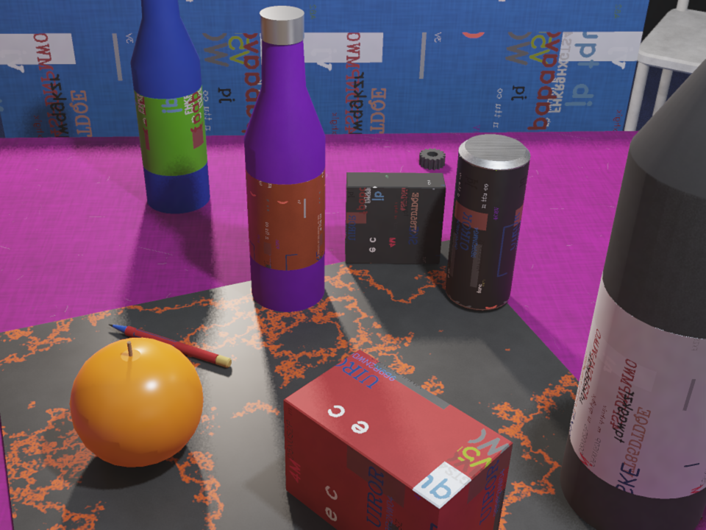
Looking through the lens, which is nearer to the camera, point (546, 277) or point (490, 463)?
point (490, 463)

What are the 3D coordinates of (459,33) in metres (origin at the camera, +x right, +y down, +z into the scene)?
(0.125, -0.272, 1.060)

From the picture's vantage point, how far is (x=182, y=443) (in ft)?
1.841

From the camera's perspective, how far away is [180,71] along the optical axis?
2.535ft

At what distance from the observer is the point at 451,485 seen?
46.9cm

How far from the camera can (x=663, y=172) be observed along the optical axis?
0.421m

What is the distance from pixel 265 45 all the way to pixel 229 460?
0.279 metres

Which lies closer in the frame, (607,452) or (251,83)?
(607,452)

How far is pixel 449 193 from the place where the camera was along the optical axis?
0.888 metres

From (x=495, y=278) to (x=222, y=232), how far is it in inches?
10.23

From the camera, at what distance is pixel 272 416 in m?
0.619

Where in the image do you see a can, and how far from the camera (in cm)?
[486,221], 67.3 cm

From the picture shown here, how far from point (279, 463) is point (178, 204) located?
1.104 ft

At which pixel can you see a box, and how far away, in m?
(390,453), 0.487 m

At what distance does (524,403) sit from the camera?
2.085 ft

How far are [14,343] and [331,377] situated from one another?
0.917 ft

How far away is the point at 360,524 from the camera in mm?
517

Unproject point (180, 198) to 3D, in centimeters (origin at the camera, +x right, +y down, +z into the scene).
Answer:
(-16.0, -6.2, 83.7)
